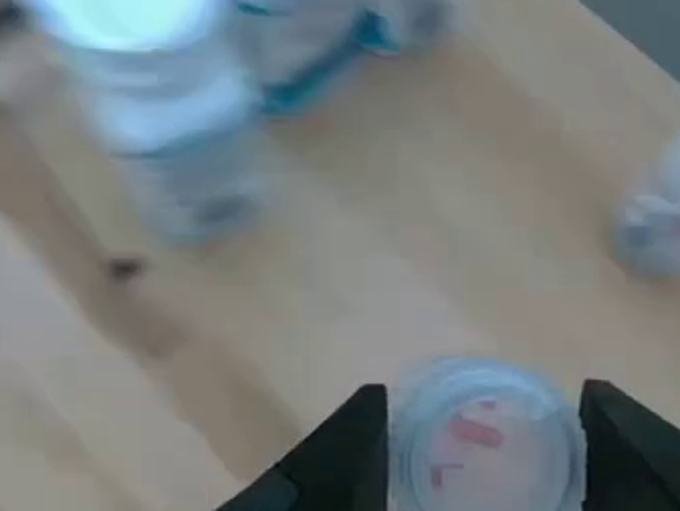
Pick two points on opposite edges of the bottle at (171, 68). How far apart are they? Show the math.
True size ≈ 4.2 cm
Endpoints: (87, 115), (227, 38)
Size in pixels = √((227 - 87)² + (115 - 38)²) = 160 px
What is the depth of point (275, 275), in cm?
21.8
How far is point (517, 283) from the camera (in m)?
0.230
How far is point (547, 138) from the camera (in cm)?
25.1
